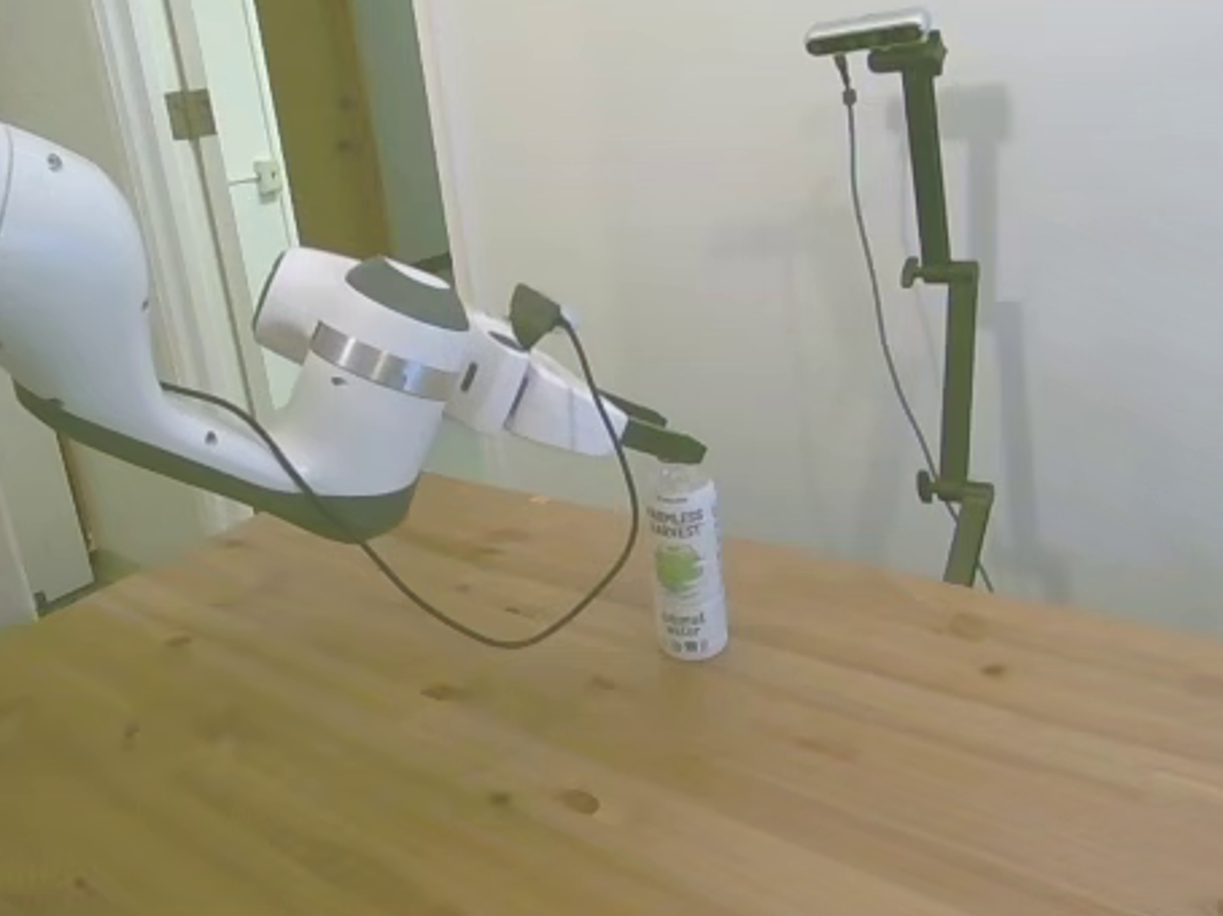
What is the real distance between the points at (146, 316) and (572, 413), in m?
0.297
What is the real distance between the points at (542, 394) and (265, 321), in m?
0.195
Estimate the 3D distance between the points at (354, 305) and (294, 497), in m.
0.121
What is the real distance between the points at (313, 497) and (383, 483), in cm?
4.4
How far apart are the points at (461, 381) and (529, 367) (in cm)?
5.2
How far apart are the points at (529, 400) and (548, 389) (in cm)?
1.5
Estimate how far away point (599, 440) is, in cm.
73.7
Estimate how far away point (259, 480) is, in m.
0.627
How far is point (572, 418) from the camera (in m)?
0.730
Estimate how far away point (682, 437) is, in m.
0.820
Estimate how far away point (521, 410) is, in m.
0.730
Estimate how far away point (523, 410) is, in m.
0.730
